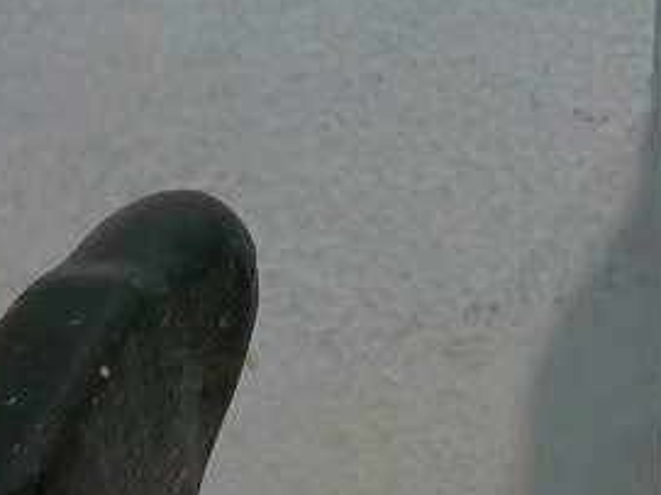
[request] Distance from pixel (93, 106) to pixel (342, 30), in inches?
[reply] I'd say 2 inches.
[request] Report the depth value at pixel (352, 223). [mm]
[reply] Roughly 204 millimetres.
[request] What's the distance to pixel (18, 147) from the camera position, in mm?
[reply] Roughly 190 millimetres.
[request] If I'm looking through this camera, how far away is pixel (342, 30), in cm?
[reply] That's 19 centimetres.
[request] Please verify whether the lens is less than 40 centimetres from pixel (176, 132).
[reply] yep
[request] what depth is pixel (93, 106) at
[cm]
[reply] Maybe 19 centimetres.
